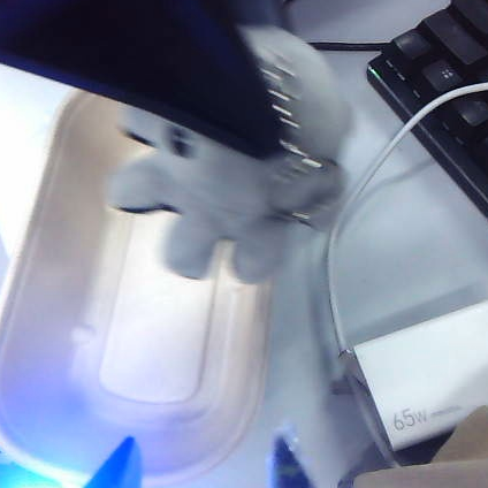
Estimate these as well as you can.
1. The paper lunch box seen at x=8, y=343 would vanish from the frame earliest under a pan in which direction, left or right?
Right
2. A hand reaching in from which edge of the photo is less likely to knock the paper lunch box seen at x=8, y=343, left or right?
Right
